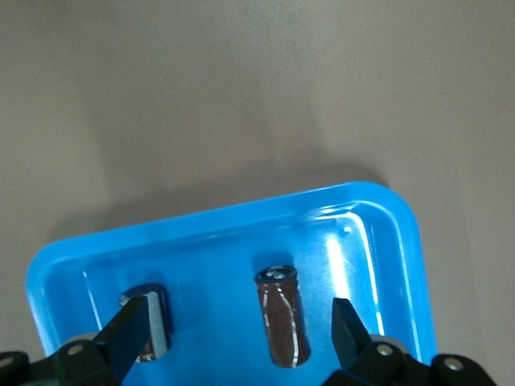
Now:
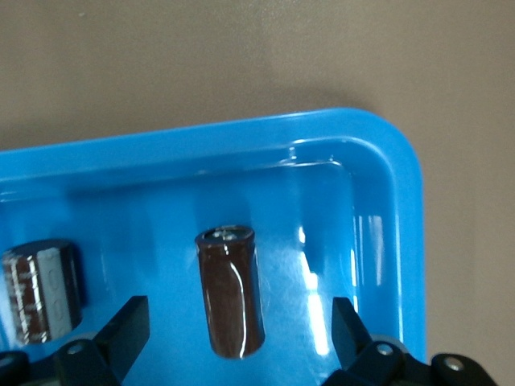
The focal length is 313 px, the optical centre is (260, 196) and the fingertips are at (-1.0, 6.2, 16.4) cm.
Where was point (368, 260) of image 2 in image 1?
[385, 285]
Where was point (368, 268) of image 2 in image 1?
[386, 291]
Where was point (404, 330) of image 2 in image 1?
[418, 338]
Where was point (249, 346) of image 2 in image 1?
[300, 358]
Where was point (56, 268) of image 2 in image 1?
[157, 307]
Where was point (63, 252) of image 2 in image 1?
[159, 294]
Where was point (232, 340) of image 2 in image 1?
[287, 354]
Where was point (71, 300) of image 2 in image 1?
[165, 329]
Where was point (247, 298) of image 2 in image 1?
[295, 321]
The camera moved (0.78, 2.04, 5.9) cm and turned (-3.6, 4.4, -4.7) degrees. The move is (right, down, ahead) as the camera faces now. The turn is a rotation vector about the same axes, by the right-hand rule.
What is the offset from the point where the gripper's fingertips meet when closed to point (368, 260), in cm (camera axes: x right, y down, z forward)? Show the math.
Same point in image 1: (385, 285)
Lens distortion: small
Without the rotation = (385, 285) rotated by (3.6, -4.4, 4.7) degrees = (350, 271)
Parallax in x = 350 − 368 = -18 px
Pixels from centre = 350 − 260 = 90 px
Depth = (focal length × move right − pixels from centre × move ahead) ÷ parallax = (313 × 0.78 − 90 × 5.9) ÷ (-18) = (244.14 − 531) ÷ (-18) = -286.86 ÷ (-18) = 15.9 cm
Right of the camera = (x − centre x) × depth ÷ focal length = (368 − 260) × 15.9 ÷ 313 = 5.5 cm
Down from the camera = (y − centre y) × depth ÷ focal length = (260 − 196) × 15.9 ÷ 313 = 3.3 cm
Offset = (right, down, depth) − fingertips = (5.5, 3.3, 15.9) − (-1.0, 6.2, 16.4) = (6.5, -2.9, -0.5) cm
Would the fingertips close on that exact spot? no
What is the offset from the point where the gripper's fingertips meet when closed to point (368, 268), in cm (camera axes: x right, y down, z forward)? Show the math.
Same point in image 1: (386, 291)
Lens distortion: small
Without the rotation = (386, 291) rotated by (3.6, -4.4, 4.7) degrees = (350, 276)
Parallax in x = 350 − 368 = -18 px
Pixels from centre = 350 − 260 = 90 px
Depth = (focal length × move right − pixels from centre × move ahead) ÷ parallax = (313 × 0.78 − 90 × 5.9) ÷ (-18) = (244.14 − 531) ÷ (-18) = -286.86 ÷ (-18) = 15.9 cm
Right of the camera = (x − centre x) × depth ÷ focal length = (368 − 260) × 15.9 ÷ 313 = 5.5 cm
Down from the camera = (y − centre y) × depth ÷ focal length = (268 − 196) × 15.9 ÷ 313 = 3.7 cm
Offset = (right, down, depth) − fingertips = (5.5, 3.7, 15.9) − (-1.0, 6.2, 16.4) = (6.5, -2.5, -0.5) cm
Would the fingertips close on that exact spot? no
